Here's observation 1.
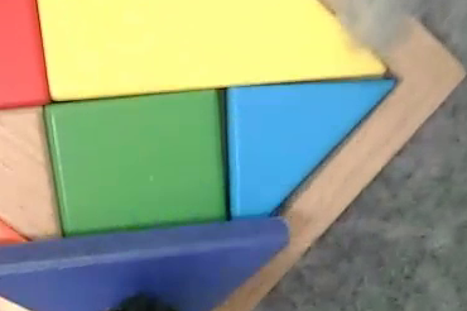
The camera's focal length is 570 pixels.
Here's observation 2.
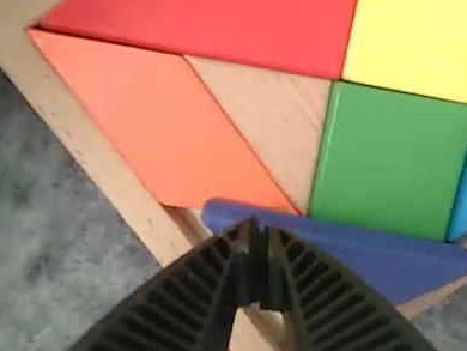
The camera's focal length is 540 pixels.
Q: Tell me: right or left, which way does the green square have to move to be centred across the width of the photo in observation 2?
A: left
